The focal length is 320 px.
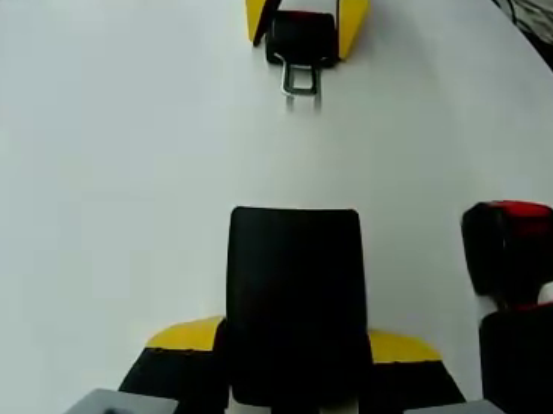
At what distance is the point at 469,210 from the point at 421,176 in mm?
34

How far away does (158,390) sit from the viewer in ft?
0.22

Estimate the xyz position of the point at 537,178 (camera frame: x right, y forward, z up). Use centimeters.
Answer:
(17.6, 16.4, 1.6)

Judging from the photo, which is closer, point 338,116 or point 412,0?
point 338,116

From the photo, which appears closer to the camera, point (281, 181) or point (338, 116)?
point (281, 181)

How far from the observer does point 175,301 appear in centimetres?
13.2

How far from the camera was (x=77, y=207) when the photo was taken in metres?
0.15

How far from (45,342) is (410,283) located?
177 mm

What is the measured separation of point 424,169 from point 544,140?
13.0 cm

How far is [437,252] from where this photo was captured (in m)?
0.14

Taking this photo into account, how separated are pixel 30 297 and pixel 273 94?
0.19m

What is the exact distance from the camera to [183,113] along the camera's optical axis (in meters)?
0.19

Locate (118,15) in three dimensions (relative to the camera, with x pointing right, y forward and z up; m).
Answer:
(-0.169, 0.262, 0.196)

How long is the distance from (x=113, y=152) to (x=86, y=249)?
61mm

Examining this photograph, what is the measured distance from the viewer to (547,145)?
0.18 metres

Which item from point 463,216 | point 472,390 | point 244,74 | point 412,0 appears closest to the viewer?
point 472,390

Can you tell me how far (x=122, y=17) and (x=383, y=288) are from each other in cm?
33.2

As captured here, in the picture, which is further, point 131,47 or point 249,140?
point 131,47

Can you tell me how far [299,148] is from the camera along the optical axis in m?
0.17

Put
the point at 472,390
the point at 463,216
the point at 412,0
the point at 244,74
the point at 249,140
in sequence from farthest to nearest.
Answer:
the point at 412,0 → the point at 244,74 → the point at 249,140 → the point at 463,216 → the point at 472,390

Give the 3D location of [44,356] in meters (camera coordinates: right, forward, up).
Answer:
(-0.112, 0.113, -0.075)

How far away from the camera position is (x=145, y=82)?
0.20 m

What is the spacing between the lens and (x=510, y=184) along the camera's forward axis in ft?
0.53
